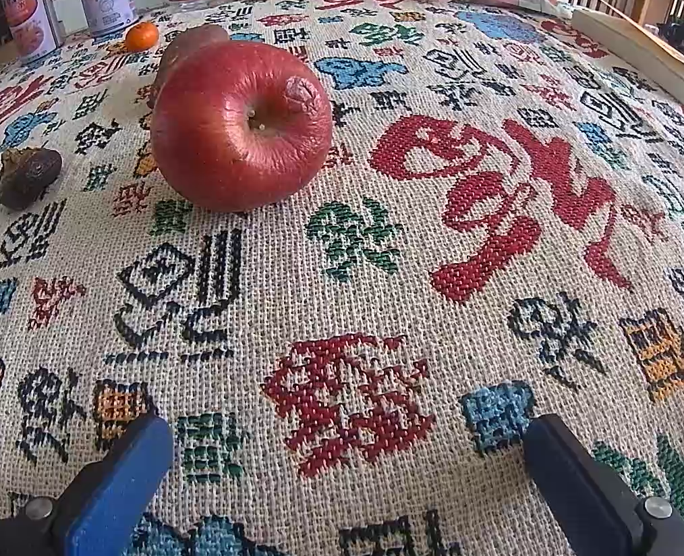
From where the camera sits, does the book at (658, 50) lie nearer than the red apple at (239, 124)? Answer in JSON.
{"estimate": false}
If you measured from the camera, would the surface at (170, 386) or the small orange at (140, 36) be closer? Answer in JSON.
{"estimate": "surface at (170, 386)"}
What distance separates the patterned tablecloth at (407, 307) from the camera? In centimeters, please. Answer in JSON.
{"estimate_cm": 13.4}
i need the depth for the surface at (622, 150)
In centimeters, please. Answer in JSON.
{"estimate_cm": 20.1}
How far is the dark wrinkled fruit at (29, 175) from me, looking through this camera? In centimeters, please. Answer in JSON.
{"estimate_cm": 16.2}
